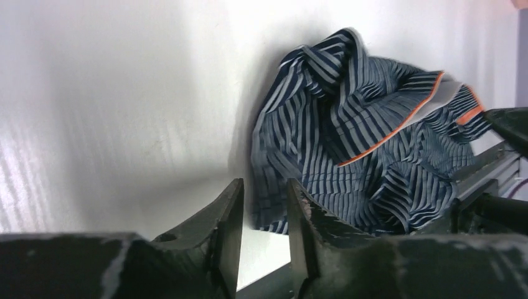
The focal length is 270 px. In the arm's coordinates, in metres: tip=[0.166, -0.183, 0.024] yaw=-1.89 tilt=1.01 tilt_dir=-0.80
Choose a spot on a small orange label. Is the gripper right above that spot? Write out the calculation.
Small orange label: at (464, 118)
Going straight down, the gripper lands at: (251, 181)
Error right in the picture ~ 0.289 m
Error up in the picture ~ 0.051 m
Picture right, in the arm's axes = (cos(yaw), sin(yaw)) = (cos(-1.89), sin(-1.89)) = (-0.314, -0.949)
Picture up, in the arm's axes = (-sin(yaw), cos(yaw)) = (0.949, -0.314)
Move = error right * picture right + error up * picture up = 0.289 * (-0.314, -0.949) + 0.051 * (0.949, -0.314) = (-0.042, -0.290) m
New position = tip + move = (0.166, -0.183) + (-0.042, -0.290) = (0.124, -0.473) m
Length of the move = sqrt((-0.042)**2 + (-0.290)**2) = 0.293 m
Lined up (within 0.02 m)? 0.293 >= 0.02, so no
